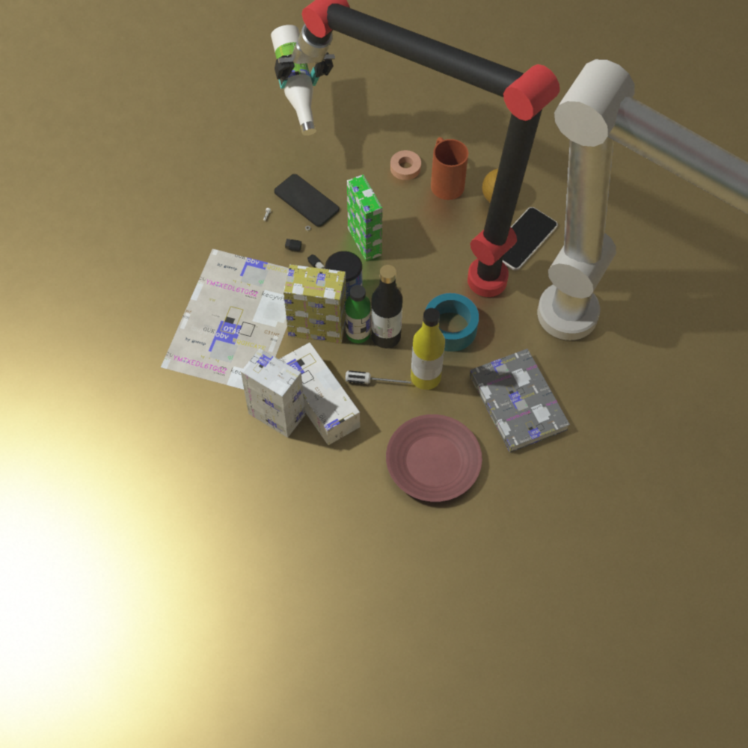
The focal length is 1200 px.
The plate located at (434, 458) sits 2.27m from the camera.
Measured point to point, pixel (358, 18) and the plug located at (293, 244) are 0.51m apart.
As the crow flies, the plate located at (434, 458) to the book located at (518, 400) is 0.20m.
